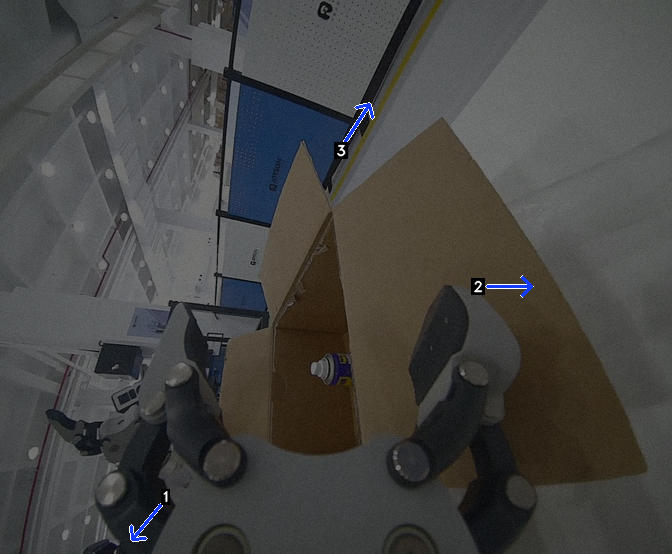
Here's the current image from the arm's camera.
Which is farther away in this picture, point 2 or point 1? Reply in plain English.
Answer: In terms of distance to the camera, between point 2 and point 1 the larger belongs to point 2.
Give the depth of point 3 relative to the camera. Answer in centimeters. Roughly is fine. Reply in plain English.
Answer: Along the camera's viewing axis, point 3 is 191 centimeters out.
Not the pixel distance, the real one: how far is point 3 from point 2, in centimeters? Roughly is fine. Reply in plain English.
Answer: A string stretched from point 3 to point 2 would measure 229 centimeters.
